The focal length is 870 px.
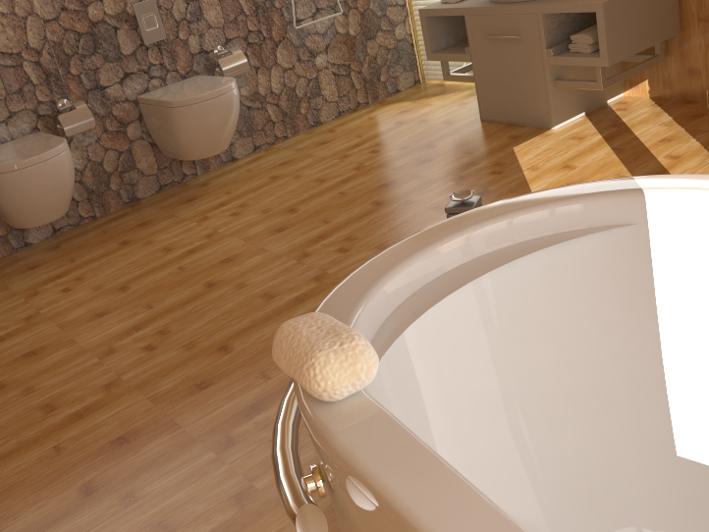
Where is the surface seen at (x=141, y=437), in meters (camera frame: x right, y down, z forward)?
(-0.59, 0.48, 2.40)

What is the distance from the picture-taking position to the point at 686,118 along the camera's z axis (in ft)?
12.6

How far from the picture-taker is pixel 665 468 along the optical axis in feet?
5.23

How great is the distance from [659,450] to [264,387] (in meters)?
1.23

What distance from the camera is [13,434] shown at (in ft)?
8.42

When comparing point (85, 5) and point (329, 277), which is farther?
point (85, 5)

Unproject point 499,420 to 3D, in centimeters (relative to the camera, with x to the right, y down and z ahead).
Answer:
(26, 27, 156)

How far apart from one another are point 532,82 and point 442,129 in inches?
22.4

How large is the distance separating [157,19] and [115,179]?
0.82m

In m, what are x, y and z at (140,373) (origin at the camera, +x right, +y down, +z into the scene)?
(-0.68, 0.34, 2.75)

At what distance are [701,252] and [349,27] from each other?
3.83m

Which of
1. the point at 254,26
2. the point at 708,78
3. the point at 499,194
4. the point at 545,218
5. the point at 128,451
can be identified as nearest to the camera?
the point at 545,218

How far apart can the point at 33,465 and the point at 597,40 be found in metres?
2.83

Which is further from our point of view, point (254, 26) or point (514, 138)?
point (254, 26)

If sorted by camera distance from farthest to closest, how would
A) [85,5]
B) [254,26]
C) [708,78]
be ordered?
1. [254,26]
2. [85,5]
3. [708,78]

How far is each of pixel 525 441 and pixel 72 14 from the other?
3317mm

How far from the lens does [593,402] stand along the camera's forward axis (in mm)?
1602

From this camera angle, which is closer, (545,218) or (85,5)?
(545,218)

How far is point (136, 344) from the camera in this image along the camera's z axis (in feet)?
9.67

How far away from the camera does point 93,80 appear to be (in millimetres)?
4171

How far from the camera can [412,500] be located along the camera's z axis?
3.10 ft

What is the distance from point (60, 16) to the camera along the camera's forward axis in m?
4.01

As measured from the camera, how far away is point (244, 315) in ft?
9.76
